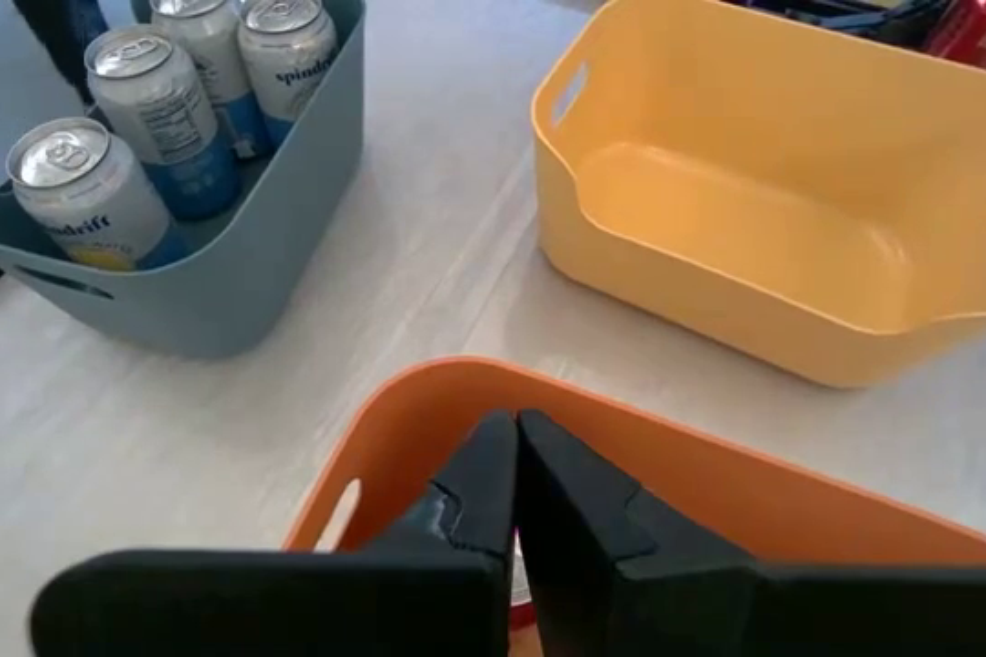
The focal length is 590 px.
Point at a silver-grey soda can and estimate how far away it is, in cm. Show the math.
Position in the image: (83, 190)
Edges: (47, 230), (142, 172)
Apparent span = √((142 − 47)² + (230 − 172)²) = 111 px
Real span ≈ 6.0 cm
Distance = focal length × real span / apparent span = 590 × 6.0 / 111 = 31.9 cm
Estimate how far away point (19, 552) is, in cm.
33.9
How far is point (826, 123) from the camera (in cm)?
40.9
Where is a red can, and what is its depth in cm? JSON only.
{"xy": [972, 35], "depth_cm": 41.0}
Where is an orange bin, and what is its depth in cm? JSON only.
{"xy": [793, 513], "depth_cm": 23.6}
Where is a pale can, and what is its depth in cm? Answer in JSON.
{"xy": [148, 92], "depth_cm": 36.5}
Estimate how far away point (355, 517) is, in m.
0.267
